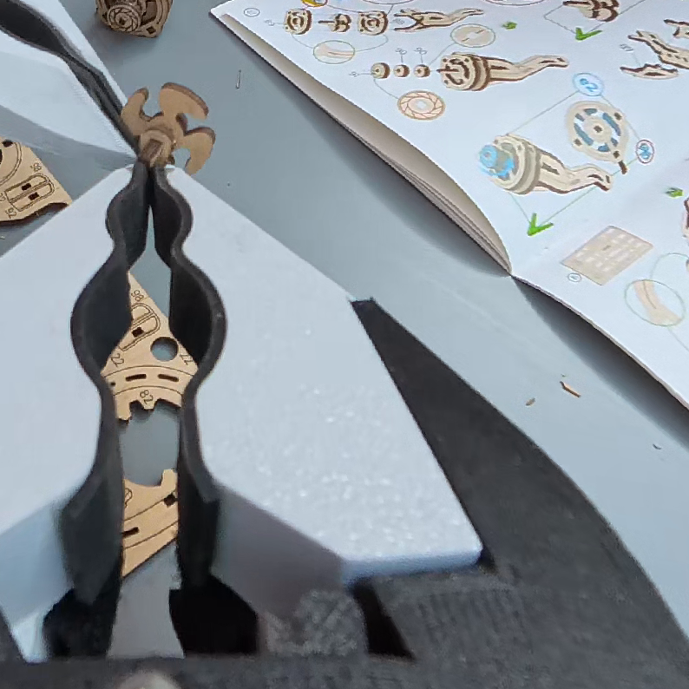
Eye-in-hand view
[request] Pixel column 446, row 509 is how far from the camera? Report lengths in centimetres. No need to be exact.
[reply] 8
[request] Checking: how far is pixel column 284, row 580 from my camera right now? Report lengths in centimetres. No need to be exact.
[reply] 7
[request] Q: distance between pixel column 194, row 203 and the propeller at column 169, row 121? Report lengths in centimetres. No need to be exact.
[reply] 4
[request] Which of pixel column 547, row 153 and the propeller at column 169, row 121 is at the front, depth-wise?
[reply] propeller at column 169, row 121
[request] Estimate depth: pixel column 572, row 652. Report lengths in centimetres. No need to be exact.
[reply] 7
